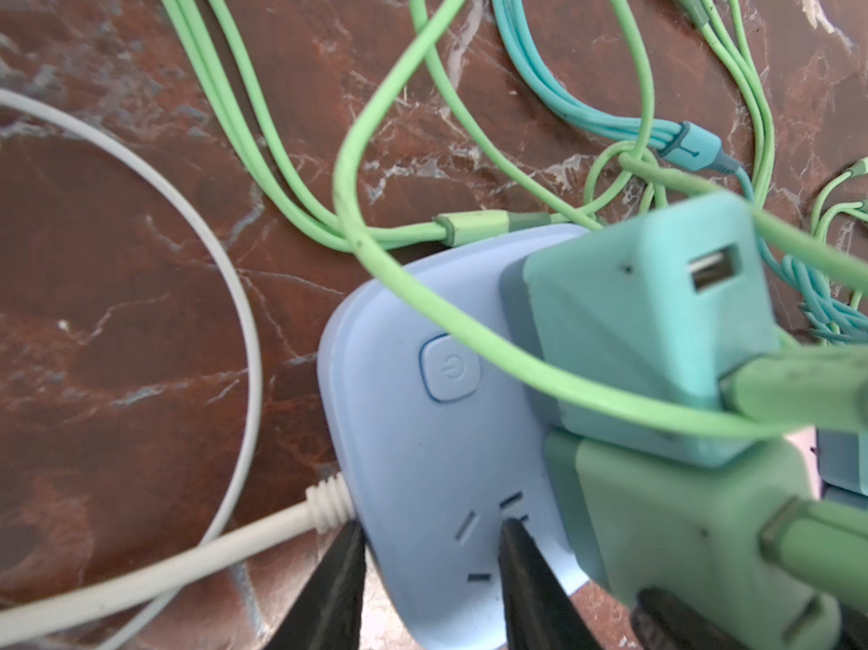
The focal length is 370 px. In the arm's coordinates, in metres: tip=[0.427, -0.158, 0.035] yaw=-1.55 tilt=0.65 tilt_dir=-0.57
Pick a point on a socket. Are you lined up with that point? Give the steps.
Socket: pixel (440, 461)
Spot straight below the gripper: (429, 544)
Offset right in the image ≈ 0.001 m
Offset up in the image ≈ 0.021 m
Image right, in the arm's axes = (cos(yaw), sin(yaw)) = (cos(-1.55), sin(-1.55)) = (0.021, -1.000)
Image up, in the arm's axes = (-sin(yaw), cos(yaw)) = (1.000, 0.021)
Move = offset right × image right + offset up × image up = 0.001 × (0.021, -1.000) + 0.021 × (1.000, 0.021) = (0.021, -0.001) m
Goal = tip + move = (0.427, -0.158) + (0.021, -0.001) = (0.448, -0.159) m
Length of the move = √(0.021² + (-0.001)²) = 0.021 m
Lined up (within 0.02 m)? 0.021 ≥ 0.02, so no
